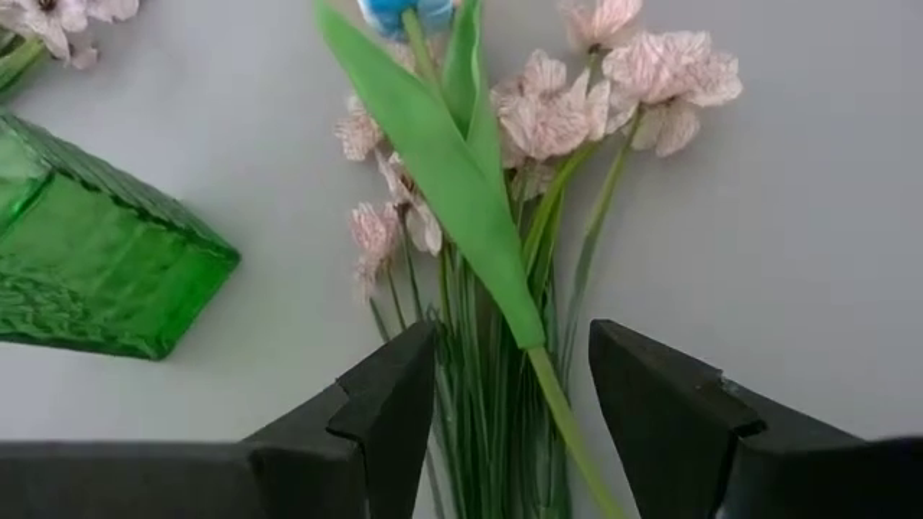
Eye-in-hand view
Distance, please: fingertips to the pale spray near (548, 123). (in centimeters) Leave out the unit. 6.9
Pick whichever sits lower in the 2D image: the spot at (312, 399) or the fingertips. the spot at (312, 399)
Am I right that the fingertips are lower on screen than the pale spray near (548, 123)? yes
